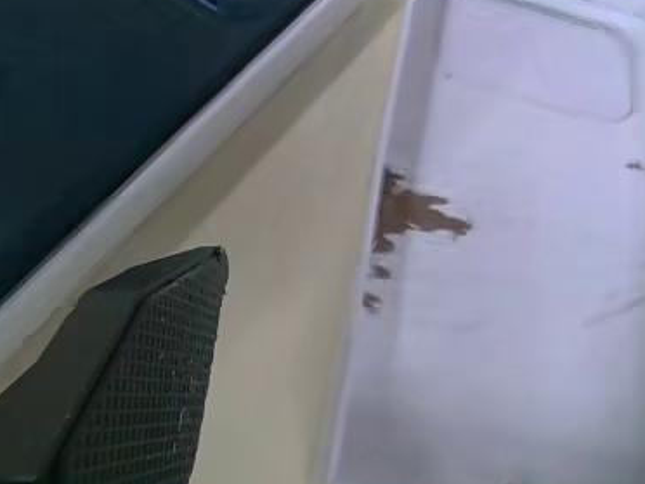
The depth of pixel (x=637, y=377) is 18.6 cm.
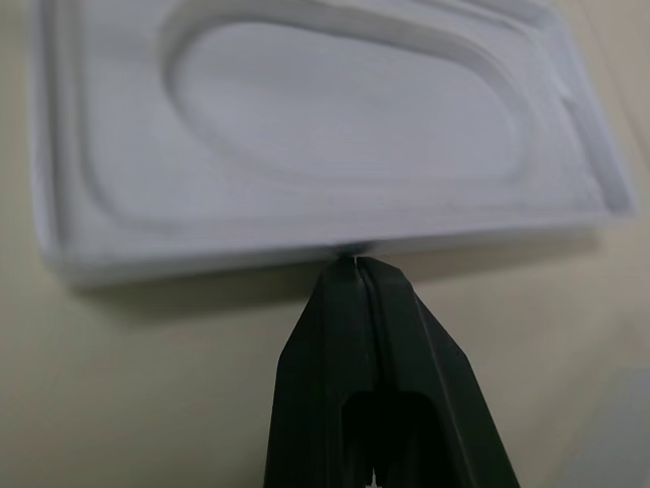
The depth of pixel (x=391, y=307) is 6.9 cm.
